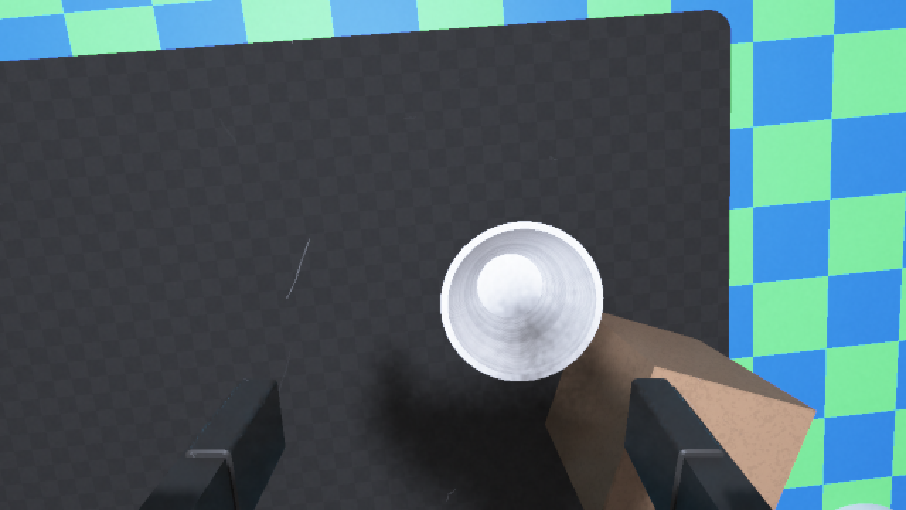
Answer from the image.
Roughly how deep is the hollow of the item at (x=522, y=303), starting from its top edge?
Approx. 4 centimetres
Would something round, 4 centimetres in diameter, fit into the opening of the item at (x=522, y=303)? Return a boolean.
True
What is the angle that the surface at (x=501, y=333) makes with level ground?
Approx. 65 deg
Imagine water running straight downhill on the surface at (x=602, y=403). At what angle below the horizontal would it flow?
Approx. 90 deg
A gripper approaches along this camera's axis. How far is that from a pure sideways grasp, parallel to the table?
Approx. 81 deg
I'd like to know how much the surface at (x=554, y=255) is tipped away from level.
Approx. 65 deg
